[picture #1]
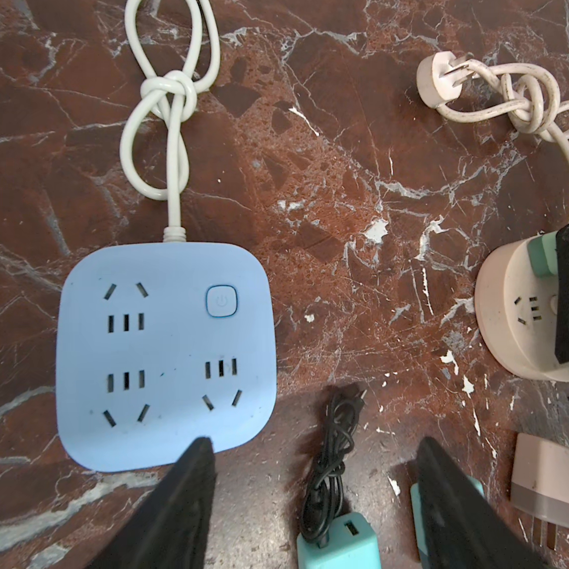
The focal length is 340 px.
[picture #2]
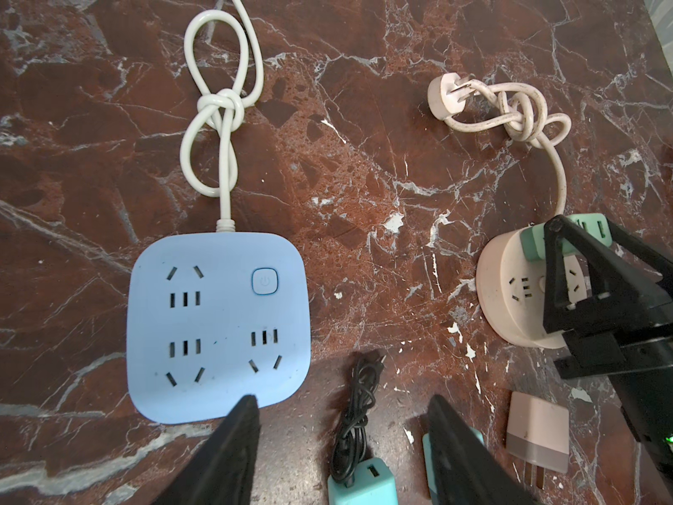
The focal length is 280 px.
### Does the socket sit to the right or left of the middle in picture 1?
Left

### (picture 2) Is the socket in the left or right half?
Left

